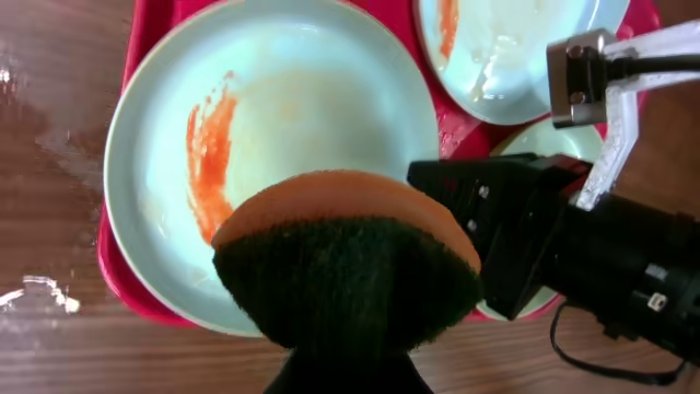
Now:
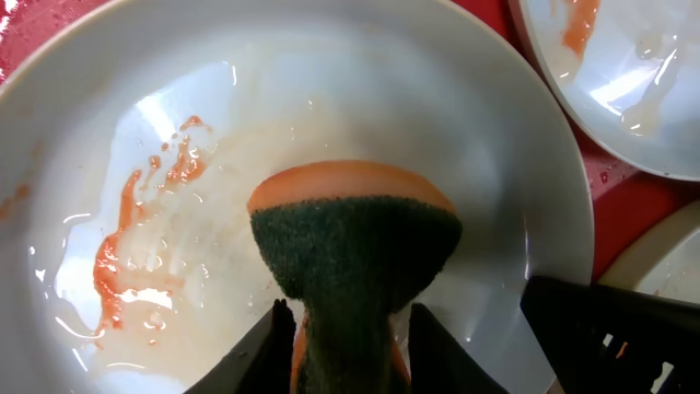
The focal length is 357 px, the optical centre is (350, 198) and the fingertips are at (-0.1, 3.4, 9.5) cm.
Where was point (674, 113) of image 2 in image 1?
[489, 91]
